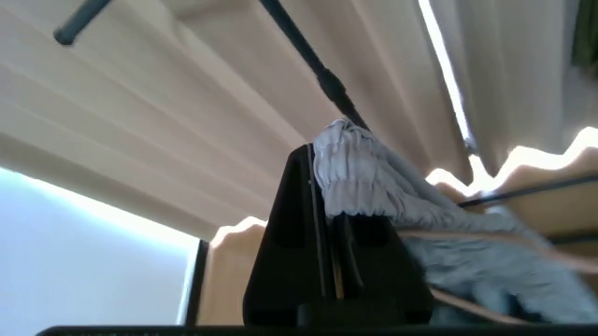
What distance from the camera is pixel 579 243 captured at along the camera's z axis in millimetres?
852

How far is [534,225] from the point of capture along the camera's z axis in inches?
36.60

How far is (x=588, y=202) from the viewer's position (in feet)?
2.869

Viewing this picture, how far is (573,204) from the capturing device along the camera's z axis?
0.890 m

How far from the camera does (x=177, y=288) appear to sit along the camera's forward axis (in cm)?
157.2

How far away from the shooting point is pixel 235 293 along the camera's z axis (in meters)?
1.621

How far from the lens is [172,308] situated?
5.006ft

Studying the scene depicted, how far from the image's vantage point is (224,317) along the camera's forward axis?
5.296 feet
